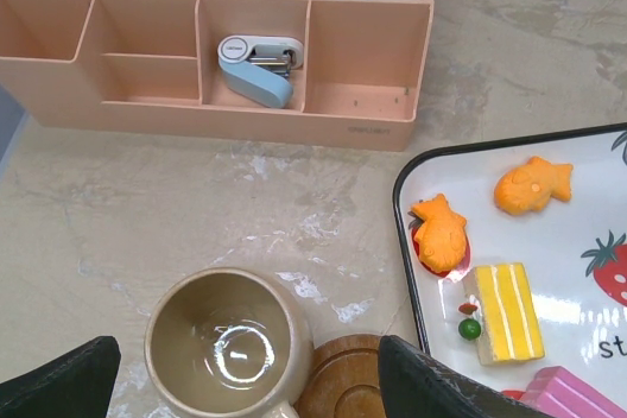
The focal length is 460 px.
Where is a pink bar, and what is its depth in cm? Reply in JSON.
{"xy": [557, 392], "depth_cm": 28.3}
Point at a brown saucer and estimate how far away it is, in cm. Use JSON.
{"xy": [341, 410], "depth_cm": 31.7}
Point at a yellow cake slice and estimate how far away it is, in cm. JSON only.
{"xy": [510, 339], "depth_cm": 29.5}
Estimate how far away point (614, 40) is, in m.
0.384
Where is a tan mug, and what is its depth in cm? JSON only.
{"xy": [227, 341], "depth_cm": 33.3}
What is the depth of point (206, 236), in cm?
37.0
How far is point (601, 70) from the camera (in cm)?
37.7
